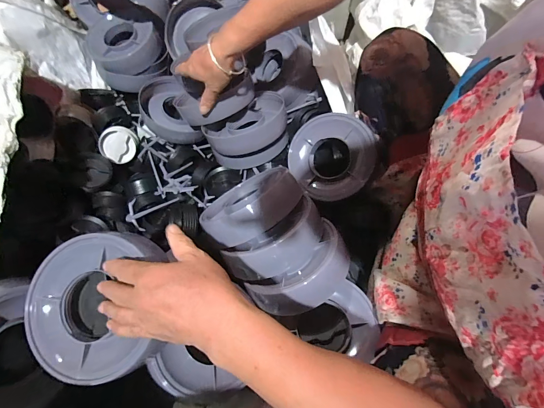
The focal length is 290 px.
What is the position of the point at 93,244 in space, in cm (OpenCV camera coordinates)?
(-19.6, 4.4, 31.7)

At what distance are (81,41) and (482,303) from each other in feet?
2.92

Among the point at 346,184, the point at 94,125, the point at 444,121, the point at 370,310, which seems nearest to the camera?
the point at 444,121

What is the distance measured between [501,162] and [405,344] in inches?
9.83

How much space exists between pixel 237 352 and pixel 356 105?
42.8cm

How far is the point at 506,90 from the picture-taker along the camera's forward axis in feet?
0.65

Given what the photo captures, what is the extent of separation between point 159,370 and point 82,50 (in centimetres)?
74.0

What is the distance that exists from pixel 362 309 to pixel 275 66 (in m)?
0.53

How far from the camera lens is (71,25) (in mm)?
647

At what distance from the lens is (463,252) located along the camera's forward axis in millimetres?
212

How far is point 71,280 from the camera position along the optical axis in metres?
0.32

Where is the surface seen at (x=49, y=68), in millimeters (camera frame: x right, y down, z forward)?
(-461, -282, 601)

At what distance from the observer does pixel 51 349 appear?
0.959ft

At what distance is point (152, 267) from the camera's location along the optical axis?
0.25 meters

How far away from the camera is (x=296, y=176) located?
1.683 ft

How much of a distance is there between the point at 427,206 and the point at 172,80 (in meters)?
0.58

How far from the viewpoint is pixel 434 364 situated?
0.30 metres

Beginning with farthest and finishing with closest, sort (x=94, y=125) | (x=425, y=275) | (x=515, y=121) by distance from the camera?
(x=94, y=125) > (x=425, y=275) > (x=515, y=121)

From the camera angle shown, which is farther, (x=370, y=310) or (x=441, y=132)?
(x=370, y=310)

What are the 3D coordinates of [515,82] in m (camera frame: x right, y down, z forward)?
(0.161, -0.080, 0.191)

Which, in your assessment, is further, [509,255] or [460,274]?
[460,274]

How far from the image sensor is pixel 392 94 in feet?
1.42

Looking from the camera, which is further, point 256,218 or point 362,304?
point 362,304
